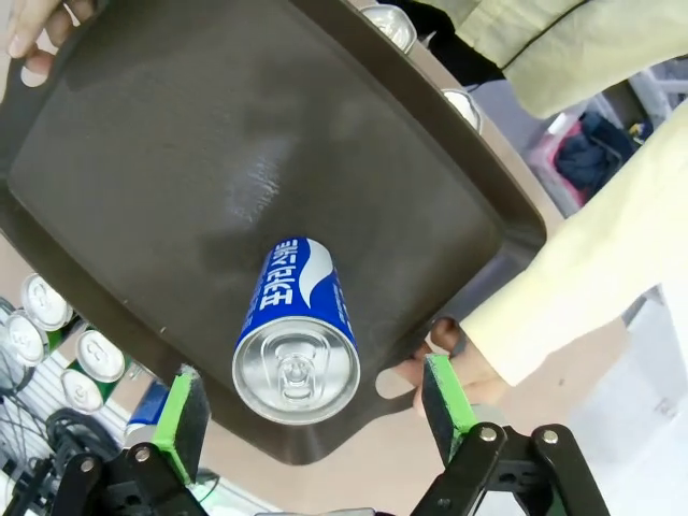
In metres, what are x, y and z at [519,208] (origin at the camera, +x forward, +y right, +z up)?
(0.263, 0.127, 0.042)

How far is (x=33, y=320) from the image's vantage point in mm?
269

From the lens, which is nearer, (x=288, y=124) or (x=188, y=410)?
(x=188, y=410)

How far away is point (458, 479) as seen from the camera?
8.0 centimetres

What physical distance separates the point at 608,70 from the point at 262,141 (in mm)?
437

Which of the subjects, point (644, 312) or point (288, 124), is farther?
point (644, 312)

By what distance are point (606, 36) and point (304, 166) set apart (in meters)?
0.392

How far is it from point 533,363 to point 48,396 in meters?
0.842

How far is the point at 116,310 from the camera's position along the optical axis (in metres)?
0.266

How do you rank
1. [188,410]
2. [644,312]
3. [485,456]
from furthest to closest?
1. [644,312]
2. [188,410]
3. [485,456]

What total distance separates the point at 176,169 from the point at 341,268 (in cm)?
13.9

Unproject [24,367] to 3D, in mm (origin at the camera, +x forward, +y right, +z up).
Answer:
(572, -641, -203)

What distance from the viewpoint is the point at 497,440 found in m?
0.091

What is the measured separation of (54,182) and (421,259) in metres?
0.295

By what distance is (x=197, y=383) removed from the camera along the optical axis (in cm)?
12.4

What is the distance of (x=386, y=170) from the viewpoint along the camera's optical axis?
267 mm

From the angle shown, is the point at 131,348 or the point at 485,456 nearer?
the point at 485,456

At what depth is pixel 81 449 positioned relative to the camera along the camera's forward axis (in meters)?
0.588

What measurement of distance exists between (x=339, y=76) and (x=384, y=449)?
0.490 meters

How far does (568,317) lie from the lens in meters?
0.231

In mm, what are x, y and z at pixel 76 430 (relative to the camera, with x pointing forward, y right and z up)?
(607, -541, -333)

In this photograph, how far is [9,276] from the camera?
0.393m

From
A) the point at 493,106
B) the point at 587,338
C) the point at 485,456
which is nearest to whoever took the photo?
the point at 485,456
